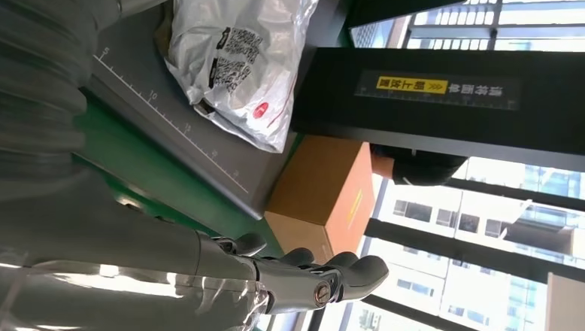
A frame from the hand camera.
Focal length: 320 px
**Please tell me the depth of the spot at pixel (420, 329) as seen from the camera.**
Approximately 280.1 centimetres.

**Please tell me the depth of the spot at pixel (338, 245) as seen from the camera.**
Approximately 56.2 centimetres.

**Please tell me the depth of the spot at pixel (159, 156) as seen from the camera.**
Approximately 33.6 centimetres.

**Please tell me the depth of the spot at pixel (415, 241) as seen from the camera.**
Approximately 326.0 centimetres.

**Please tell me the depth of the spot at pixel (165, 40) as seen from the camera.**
Approximately 28.1 centimetres.

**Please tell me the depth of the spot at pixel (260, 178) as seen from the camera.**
Approximately 46.6 centimetres.

